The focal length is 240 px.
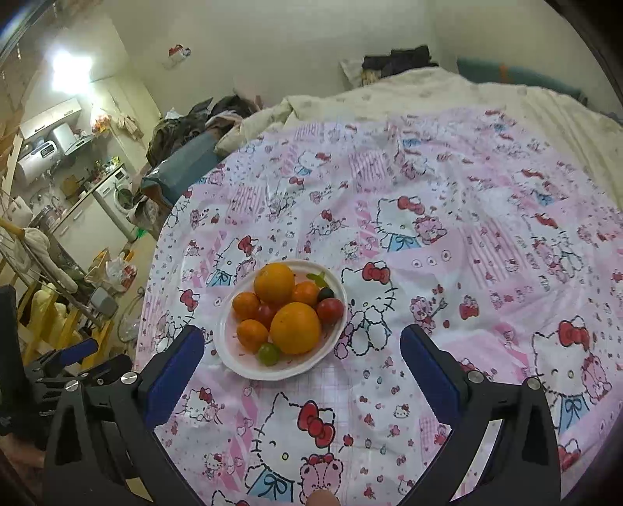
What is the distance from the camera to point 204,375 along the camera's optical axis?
301 mm

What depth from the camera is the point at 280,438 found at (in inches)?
8.53

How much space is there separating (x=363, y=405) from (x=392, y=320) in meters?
0.11

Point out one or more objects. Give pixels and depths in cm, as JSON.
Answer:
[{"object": "green grape", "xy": [269, 353], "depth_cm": 28.4}, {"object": "dark grape", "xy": [325, 293], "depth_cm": 31.8}, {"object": "white plate", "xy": [249, 370], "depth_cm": 27.4}, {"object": "pink sheet", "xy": [467, 234], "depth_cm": 28.7}]

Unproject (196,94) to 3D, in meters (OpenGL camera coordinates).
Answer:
(-0.710, 1.113, -1.225)

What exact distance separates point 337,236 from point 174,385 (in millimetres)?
360

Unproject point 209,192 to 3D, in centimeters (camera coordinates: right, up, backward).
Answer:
(-25.0, 18.1, -60.1)

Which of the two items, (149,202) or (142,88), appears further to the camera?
(142,88)

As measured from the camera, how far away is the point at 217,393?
0.918 ft

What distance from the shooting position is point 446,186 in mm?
377

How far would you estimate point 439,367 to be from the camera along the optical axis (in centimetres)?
7.2

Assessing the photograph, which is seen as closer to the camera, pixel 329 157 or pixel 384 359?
pixel 384 359

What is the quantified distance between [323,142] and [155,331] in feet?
2.21

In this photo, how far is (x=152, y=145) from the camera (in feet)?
2.61

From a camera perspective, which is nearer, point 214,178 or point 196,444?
point 196,444

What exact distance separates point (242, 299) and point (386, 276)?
207 millimetres

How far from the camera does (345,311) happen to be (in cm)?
29.1

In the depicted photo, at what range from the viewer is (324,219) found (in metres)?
0.44
